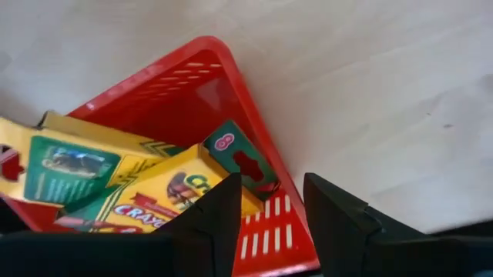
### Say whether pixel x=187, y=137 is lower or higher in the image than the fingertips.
higher

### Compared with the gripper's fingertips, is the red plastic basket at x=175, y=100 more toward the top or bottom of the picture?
top

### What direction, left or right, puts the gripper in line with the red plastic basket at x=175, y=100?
left

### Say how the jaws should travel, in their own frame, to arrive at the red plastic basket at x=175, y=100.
5.8 cm left / 2.5 cm up / 6.4 cm forward

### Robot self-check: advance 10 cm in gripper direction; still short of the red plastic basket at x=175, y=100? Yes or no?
no

